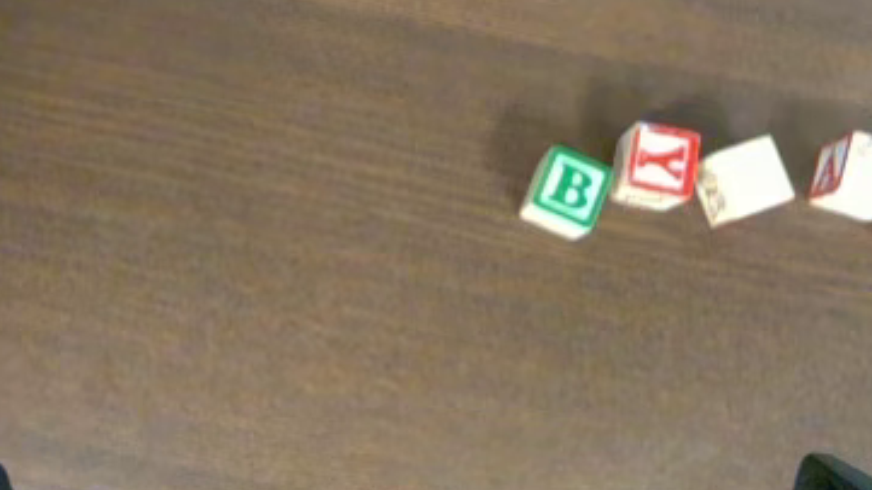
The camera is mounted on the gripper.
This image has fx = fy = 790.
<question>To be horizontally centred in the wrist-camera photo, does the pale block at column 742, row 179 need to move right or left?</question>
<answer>Left</answer>
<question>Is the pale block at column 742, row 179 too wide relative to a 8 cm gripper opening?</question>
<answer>No</answer>
